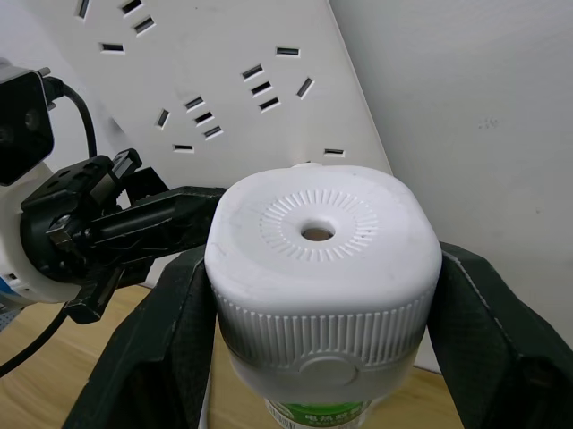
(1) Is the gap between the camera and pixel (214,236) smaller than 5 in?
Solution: Yes
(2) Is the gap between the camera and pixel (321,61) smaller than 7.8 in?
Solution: Yes
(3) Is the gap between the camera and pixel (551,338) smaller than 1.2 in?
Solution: No
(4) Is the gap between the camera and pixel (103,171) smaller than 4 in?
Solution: No
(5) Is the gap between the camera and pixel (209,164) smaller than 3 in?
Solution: No
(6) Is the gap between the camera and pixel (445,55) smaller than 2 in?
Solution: No
